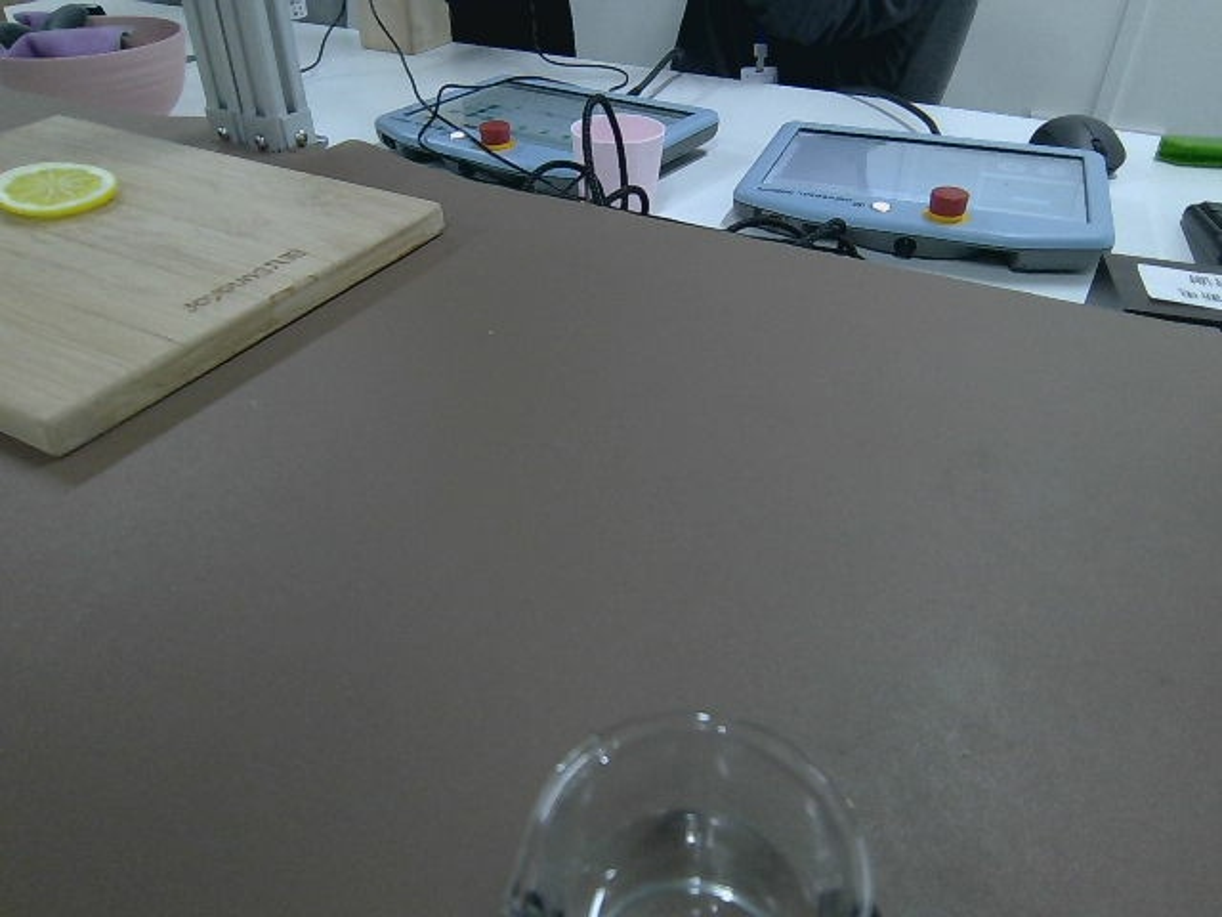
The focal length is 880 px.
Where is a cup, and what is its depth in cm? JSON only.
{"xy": [680, 812], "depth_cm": 13.9}
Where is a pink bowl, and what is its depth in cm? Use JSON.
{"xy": [138, 77], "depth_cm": 86.9}
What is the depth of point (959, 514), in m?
0.307
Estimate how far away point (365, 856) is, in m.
0.209
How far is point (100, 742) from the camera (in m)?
0.233
